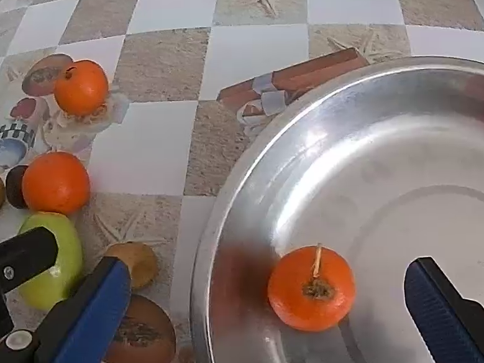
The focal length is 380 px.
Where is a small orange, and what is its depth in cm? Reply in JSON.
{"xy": [309, 288], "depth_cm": 14.1}
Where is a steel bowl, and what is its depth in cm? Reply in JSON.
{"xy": [454, 161], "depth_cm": 18.8}
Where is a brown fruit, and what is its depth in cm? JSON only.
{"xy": [136, 257], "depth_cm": 16.8}
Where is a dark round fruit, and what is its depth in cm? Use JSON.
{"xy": [12, 183], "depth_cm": 19.7}
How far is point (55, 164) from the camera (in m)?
0.184
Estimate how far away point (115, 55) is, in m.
0.254
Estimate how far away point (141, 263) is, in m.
0.167
